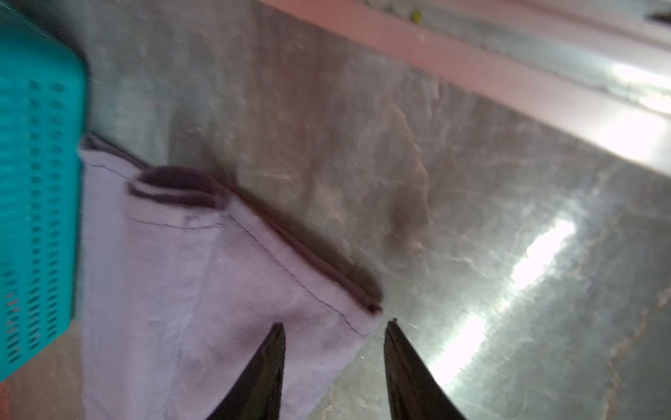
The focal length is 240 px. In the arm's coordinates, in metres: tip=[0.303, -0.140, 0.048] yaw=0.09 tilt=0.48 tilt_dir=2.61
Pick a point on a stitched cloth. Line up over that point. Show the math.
Stitched cloth: at (194, 276)
Where the gripper would land: (352, 305)
Error right in the image: about -0.100 m
Error up in the image: about 0.000 m
Image right, in the arm's axes = (cos(yaw), sin(yaw)) = (cos(0.09), sin(0.09)) = (0.996, 0.090)
Image up, in the arm's axes = (-sin(yaw), cos(yaw)) = (-0.090, 0.996)
Move = error right * image right + error up * image up = -0.100 * (0.996, 0.090) + 0.000 * (-0.090, 0.996) = (-0.100, -0.009) m
New position = tip + move = (0.303, -0.140) + (-0.100, -0.009) = (0.203, -0.149) m
Length of the move = sqrt((-0.100)^2 + (-0.009)^2) = 0.100 m
Lined up to begin with (within 0.02 m)? 0.100 >= 0.02, so no
